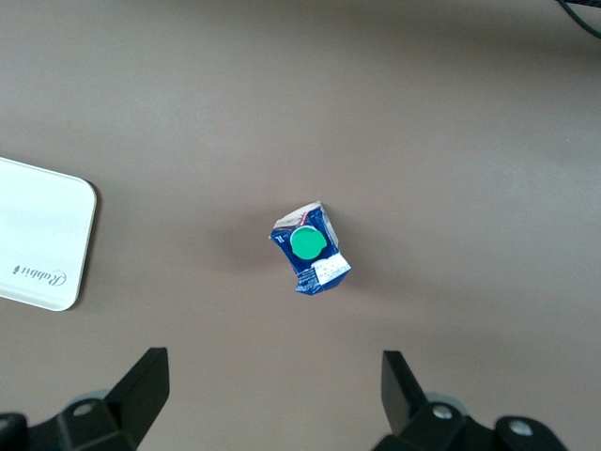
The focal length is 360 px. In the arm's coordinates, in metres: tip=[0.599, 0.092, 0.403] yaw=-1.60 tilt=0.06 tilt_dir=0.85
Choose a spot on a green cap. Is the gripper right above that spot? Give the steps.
Green cap: pixel (307, 241)
Going straight down, the gripper lands at: (300, 267)
Offset right in the image ≈ 0.007 m
Offset up in the image ≈ 0.027 m
Image right, in the arm's axes = (cos(yaw), sin(yaw)) = (cos(-1.60), sin(-1.60)) = (-0.029, -1.000)
Image up, in the arm's axes = (-sin(yaw), cos(yaw)) = (1.000, -0.029)
Move = offset right * image right + offset up * image up = 0.007 * (-0.029, -1.000) + 0.027 * (1.000, -0.029) = (0.027, -0.008) m
New position = tip + move = (0.599, 0.092) + (0.027, -0.008) = (0.626, 0.084) m
Length of the move = sqrt(0.027^2 + (-0.008)^2) = 0.028 m
Lined up (within 0.02 m)? 0.028 >= 0.02, so no
